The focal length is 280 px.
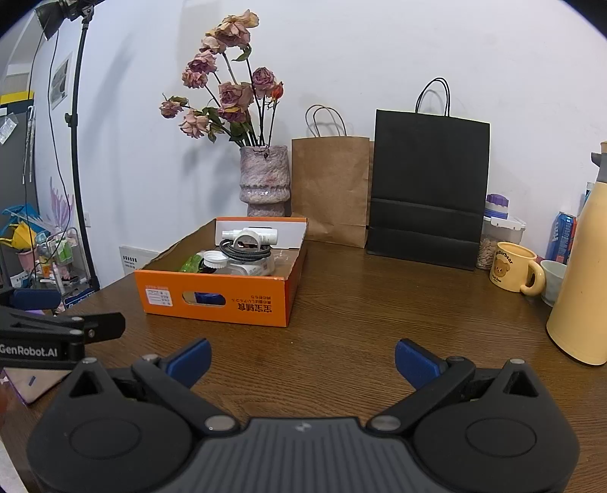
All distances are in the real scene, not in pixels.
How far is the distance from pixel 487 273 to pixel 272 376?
1.709 feet

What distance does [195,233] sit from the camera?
1.809 ft

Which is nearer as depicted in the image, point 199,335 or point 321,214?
point 199,335

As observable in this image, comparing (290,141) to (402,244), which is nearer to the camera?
(402,244)

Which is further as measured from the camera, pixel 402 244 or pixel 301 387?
pixel 402 244

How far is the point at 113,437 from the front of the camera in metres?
0.042

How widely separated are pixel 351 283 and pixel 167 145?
2.829 ft

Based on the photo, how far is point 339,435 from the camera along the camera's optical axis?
0.171 feet

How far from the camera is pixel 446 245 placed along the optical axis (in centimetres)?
55.8

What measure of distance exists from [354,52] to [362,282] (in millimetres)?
588

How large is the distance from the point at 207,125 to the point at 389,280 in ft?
1.852

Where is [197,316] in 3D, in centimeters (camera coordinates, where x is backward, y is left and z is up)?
(-37.1, 14.9, -6.0)

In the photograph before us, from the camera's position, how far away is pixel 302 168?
69.0 centimetres

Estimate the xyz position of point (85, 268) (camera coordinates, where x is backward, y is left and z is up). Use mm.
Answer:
(-1448, 1440, 27)

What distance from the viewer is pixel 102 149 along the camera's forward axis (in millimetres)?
1033

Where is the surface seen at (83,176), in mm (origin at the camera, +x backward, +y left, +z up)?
(-1170, 1260, 551)

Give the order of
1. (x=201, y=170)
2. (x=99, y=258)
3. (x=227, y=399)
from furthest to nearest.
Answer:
(x=99, y=258)
(x=201, y=170)
(x=227, y=399)

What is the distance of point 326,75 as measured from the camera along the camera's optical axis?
61.0 cm

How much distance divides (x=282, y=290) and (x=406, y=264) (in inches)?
13.43

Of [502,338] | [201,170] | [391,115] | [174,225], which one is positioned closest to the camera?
[502,338]

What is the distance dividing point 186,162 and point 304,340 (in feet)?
2.707

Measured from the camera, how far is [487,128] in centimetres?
43.7

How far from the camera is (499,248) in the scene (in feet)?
1.555
